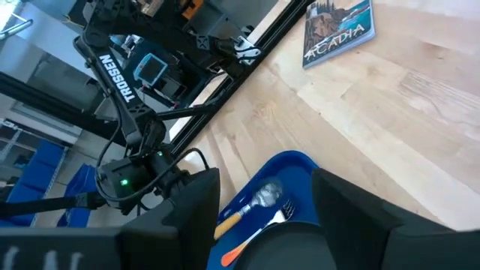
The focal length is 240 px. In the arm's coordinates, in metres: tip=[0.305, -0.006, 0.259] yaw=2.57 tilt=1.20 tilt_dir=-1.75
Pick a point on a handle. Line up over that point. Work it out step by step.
Handle: pixel (232, 220)
Going straight down, the gripper lands at: (426, 265)
Error right in the picture ≈ -0.275 m
Error up in the picture ≈ 0.111 m
Picture right, in the arm's axes = (cos(yaw), sin(yaw)) = (cos(2.57), sin(2.57)) = (-0.841, 0.541)
Picture up, in the arm's axes = (-sin(yaw), cos(yaw)) = (-0.541, -0.841)
Move = error right × picture right + error up × picture up = -0.275 × (-0.841, 0.541) + 0.111 × (-0.541, -0.841) = (0.171, -0.242) m
Goal = tip + move = (0.305, -0.006) + (0.171, -0.242) = (0.476, -0.248) m
Distance to move = √(0.171² + (-0.242)²) = 0.296 m
Lined up before moving (within 0.02 m)? 0.296 ≥ 0.02, so no
